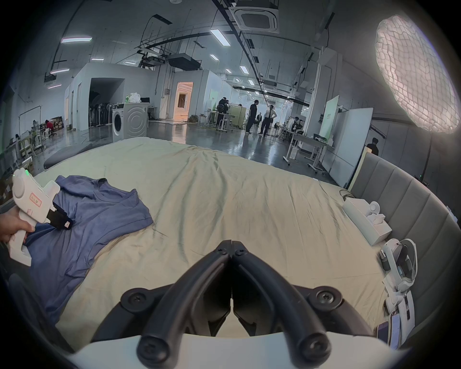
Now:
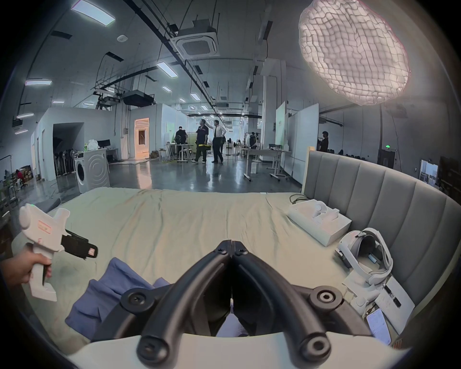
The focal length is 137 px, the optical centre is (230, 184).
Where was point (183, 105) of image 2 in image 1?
[229, 76]
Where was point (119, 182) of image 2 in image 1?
[155, 138]
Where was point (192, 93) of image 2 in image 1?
[241, 66]
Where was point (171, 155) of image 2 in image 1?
[210, 122]
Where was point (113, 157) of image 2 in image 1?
[151, 115]
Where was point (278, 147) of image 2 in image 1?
[323, 139]
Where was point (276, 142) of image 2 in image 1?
[321, 134]
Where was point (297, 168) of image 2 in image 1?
[337, 166]
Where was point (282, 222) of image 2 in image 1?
[338, 212]
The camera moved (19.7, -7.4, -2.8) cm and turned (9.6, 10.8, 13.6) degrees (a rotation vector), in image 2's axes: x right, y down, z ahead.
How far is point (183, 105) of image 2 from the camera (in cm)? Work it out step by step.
Match in image 1: (229, 76)
Lens distortion: too large to triangulate
Depth by eye ~ 677.1 cm
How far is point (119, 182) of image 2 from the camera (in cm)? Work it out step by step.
Match in image 1: (155, 138)
Lens distortion: too large to triangulate
Depth by eye ~ 265.4 cm
